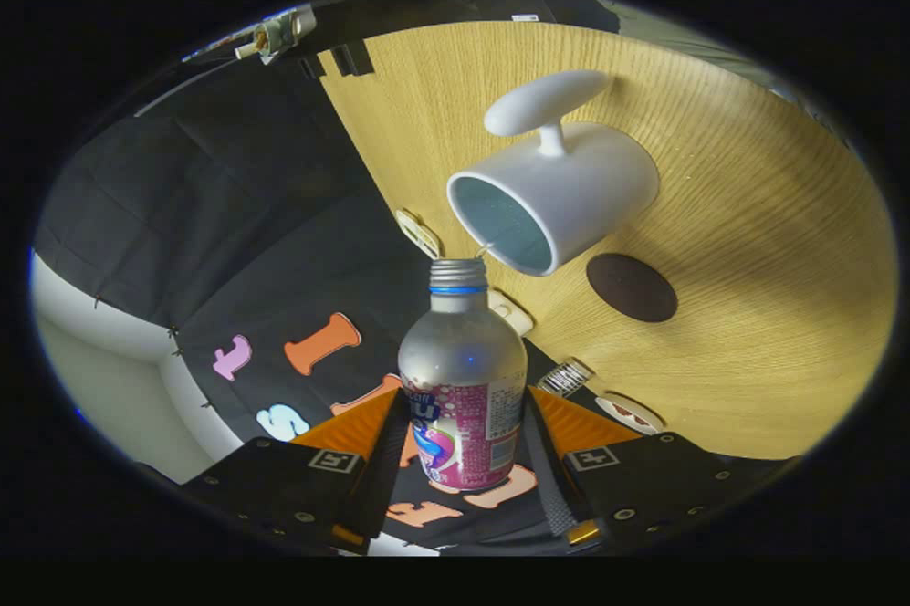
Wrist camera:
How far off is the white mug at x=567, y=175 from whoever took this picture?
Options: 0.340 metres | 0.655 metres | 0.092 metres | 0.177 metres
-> 0.092 metres
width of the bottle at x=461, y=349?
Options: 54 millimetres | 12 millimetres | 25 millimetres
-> 54 millimetres
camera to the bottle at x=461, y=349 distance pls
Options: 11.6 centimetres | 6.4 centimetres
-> 11.6 centimetres
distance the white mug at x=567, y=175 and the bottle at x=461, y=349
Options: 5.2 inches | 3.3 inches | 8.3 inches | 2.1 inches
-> 3.3 inches
